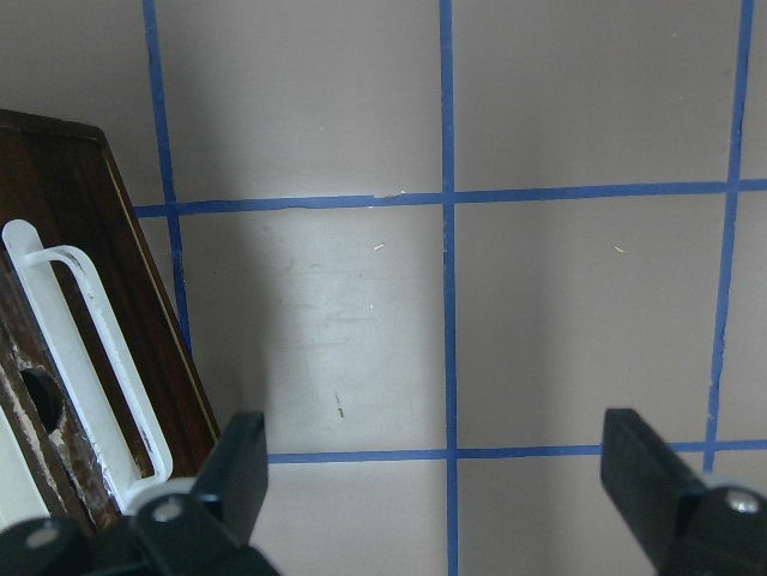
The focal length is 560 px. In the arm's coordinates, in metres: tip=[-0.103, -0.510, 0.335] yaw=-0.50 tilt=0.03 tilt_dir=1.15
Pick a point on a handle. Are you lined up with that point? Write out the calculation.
Handle: pixel (30, 258)
Where the gripper would land: (415, 263)
Gap right in the image ~ -0.223 m
Gap up in the image ~ 0.029 m
Image right, in the arm's axes = (cos(yaw), sin(yaw)) = (cos(-0.50), sin(-0.50)) = (0.878, -0.479)
Image up, in the arm's axes = (-sin(yaw), cos(yaw)) = (0.479, 0.878)
Move = gap right * image right + gap up * image up = -0.223 * (0.878, -0.479) + 0.029 * (0.479, 0.878) = (-0.182, 0.132) m
Target = tip + move = (-0.103, -0.510) + (-0.182, 0.132) = (-0.285, -0.378) m
Distance to move = sqrt((-0.182)**2 + 0.132**2) = 0.225 m
Lined up (within 0.02 m)? 0.225 >= 0.02, so no
